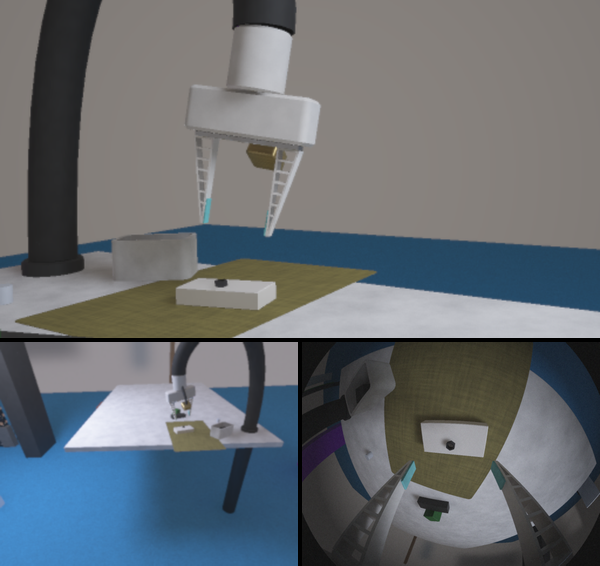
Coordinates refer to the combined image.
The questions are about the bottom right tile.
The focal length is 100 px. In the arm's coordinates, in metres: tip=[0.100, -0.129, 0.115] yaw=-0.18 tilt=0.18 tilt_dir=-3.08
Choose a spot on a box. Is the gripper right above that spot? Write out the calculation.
Box: pixel (456, 433)
Where the gripper would land: (460, 439)
Offset right in the picture ~ -0.006 m
Offset up in the picture ~ 0.009 m
Picture right, in the arm's axes = (cos(yaw), sin(yaw)) = (cos(-0.18), sin(-0.18)) = (0.984, -0.179)
Picture up, in the arm's axes = (-sin(yaw), cos(yaw)) = (0.179, 0.984)
Move = offset right * picture right + offset up * picture up = -0.006 * (0.984, -0.179) + 0.009 * (0.179, 0.984) = (-0.004, 0.010) m
Goal = tip + move = (0.100, -0.129) + (-0.004, 0.010) = (0.096, -0.119) m
Distance to move = sqrt((-0.004)**2 + 0.010**2) = 0.011 m
Lined up (within 0.02 m)? 0.011 < 0.02, so yes
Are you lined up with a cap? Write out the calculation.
Cap: pixel (369, 455)
Where the gripper would land: (460, 439)
Offset right in the picture ~ -0.272 m
Offset up in the picture ~ -0.065 m
Picture right, in the arm's axes = (cos(yaw), sin(yaw)) = (cos(-0.18), sin(-0.18)) = (0.984, -0.179)
Picture up, in the arm's axes = (-sin(yaw), cos(yaw)) = (0.179, 0.984)
Move = offset right * picture right + offset up * picture up = -0.272 * (0.984, -0.179) + (-0.065) * (0.179, 0.984) = (-0.279, -0.015) m
Goal = tip + move = (0.100, -0.129) + (-0.279, -0.015) = (-0.179, -0.144) m
Distance to move = sqrt((-0.279)**2 + (-0.015)**2) = 0.279 m
Lined up (within 0.02 m)? 0.279 >= 0.02, so no
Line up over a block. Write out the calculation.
Block: pixel (361, 391)
Where the gripper would land: (460, 439)
Offset right in the picture ~ -0.188 m
Offset up in the picture ~ 0.107 m
Picture right, in the arm's axes = (cos(yaw), sin(yaw)) = (cos(-0.18), sin(-0.18)) = (0.984, -0.179)
Picture up, in the arm's axes = (-sin(yaw), cos(yaw)) = (0.179, 0.984)
Move = offset right * picture right + offset up * picture up = -0.188 * (0.984, -0.179) + 0.107 * (0.179, 0.984) = (-0.166, 0.139) m
Goal = tip + move = (0.100, -0.129) + (-0.166, 0.139) = (-0.066, 0.010) m
Distance to move = sqrt((-0.166)**2 + 0.139**2) = 0.217 m
Lined up before the move (within 0.02 m)? 0.217 >= 0.02, so no
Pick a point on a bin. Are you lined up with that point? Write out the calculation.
Bin: pixel (377, 389)
Where the gripper would land: (460, 439)
Offset right in the picture ~ -0.127 m
Offset up in the picture ~ 0.092 m
Picture right, in the arm's axes = (cos(yaw), sin(yaw)) = (cos(-0.18), sin(-0.18)) = (0.984, -0.179)
Picture up, in the arm's axes = (-sin(yaw), cos(yaw)) = (0.179, 0.984)
Move = offset right * picture right + offset up * picture up = -0.127 * (0.984, -0.179) + 0.092 * (0.179, 0.984) = (-0.108, 0.113) m
Goal = tip + move = (0.100, -0.129) + (-0.108, 0.113) = (-0.008, -0.016) m
Distance to move = sqrt((-0.108)**2 + 0.113**2) = 0.156 m
Lined up (within 0.02 m)? 0.156 >= 0.02, so no
